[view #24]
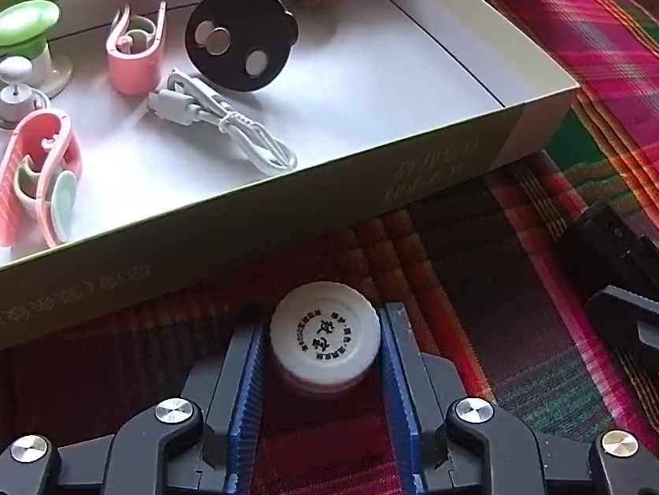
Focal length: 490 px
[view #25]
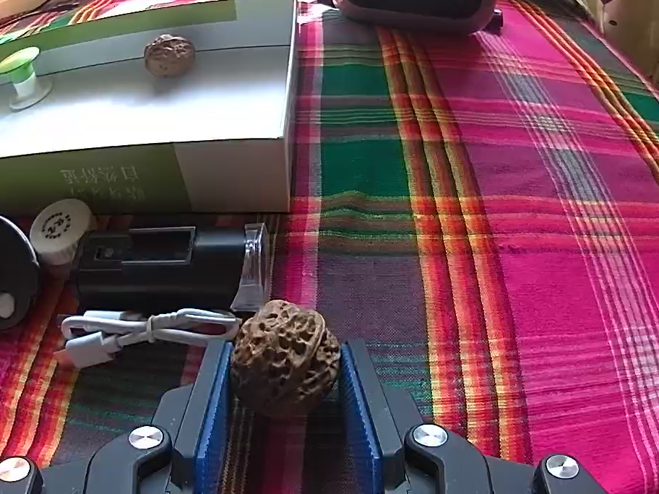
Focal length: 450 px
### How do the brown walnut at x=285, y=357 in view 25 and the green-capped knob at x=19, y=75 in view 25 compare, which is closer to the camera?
Closer: the brown walnut

